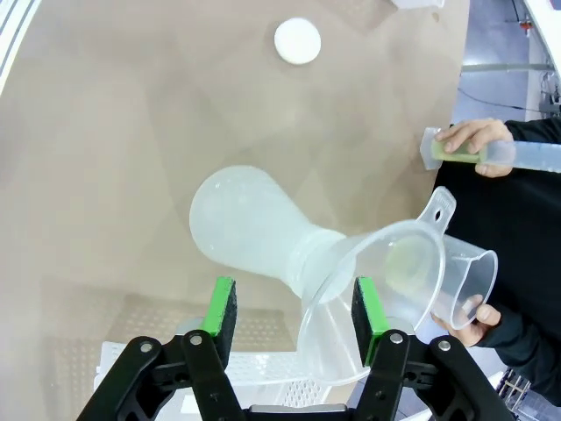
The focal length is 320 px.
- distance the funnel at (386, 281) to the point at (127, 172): 0.242 m
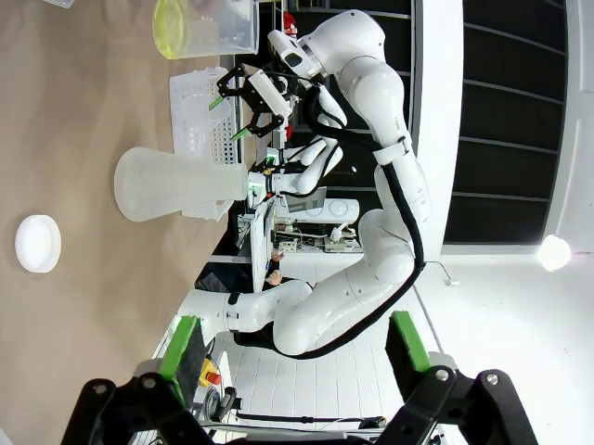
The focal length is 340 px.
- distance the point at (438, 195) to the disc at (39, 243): 5.020 m
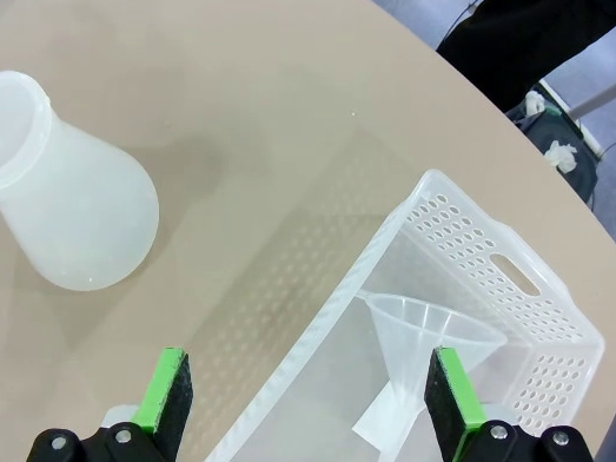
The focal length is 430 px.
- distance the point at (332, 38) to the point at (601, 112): 1.995 m
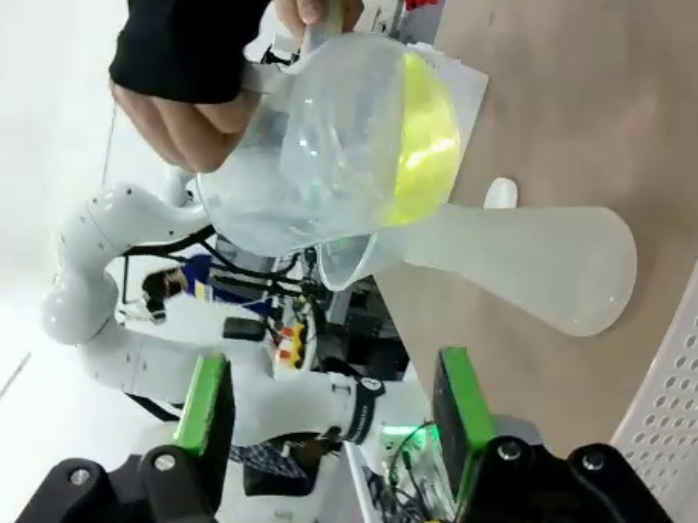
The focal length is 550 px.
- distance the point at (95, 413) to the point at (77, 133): 2.175 m
